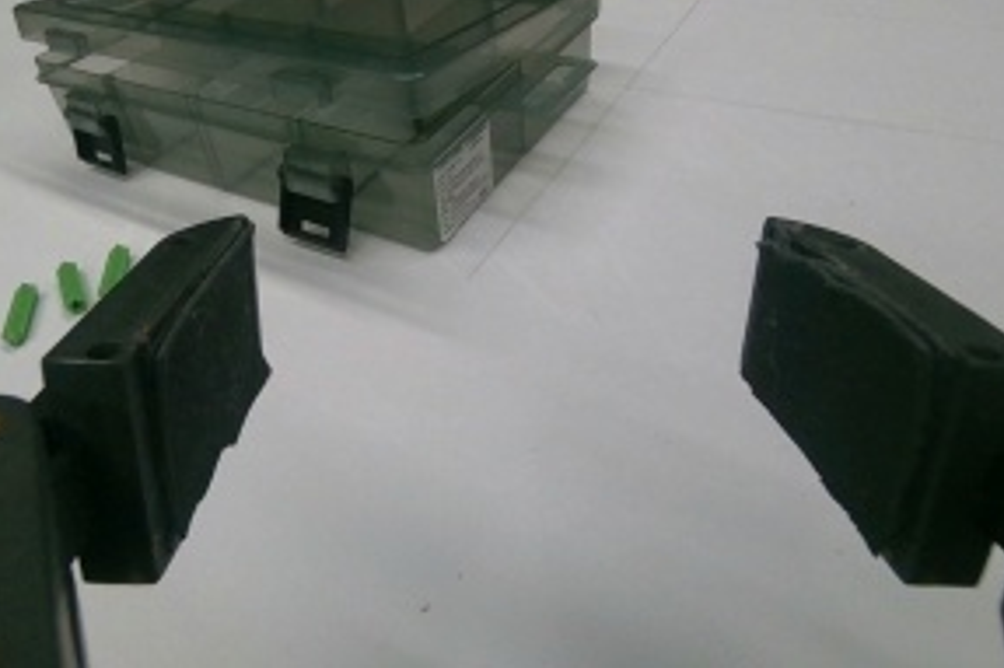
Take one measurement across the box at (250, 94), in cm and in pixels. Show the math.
Real span ≈ 21.1 cm
Edge pixels: (38, 79), (558, 118)
Span in the image = √((558 - 38)² + (118 - 79)²) = 521 px
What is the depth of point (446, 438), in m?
0.19
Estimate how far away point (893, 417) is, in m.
0.07
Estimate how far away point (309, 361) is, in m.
0.22
